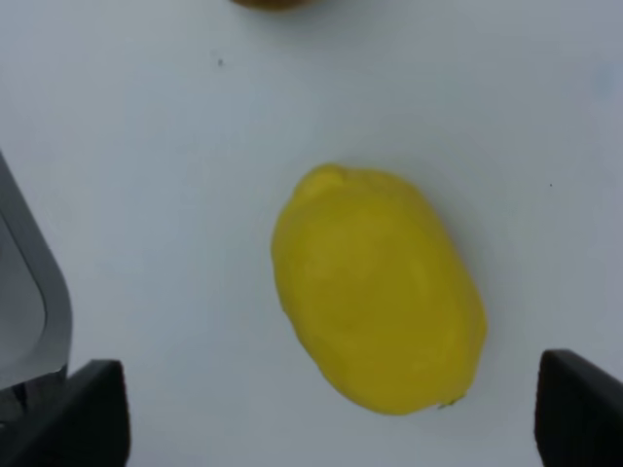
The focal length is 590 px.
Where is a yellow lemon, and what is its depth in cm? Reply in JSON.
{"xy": [380, 292], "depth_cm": 18.1}
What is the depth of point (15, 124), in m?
0.22
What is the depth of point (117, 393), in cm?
11.8
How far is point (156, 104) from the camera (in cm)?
21.9
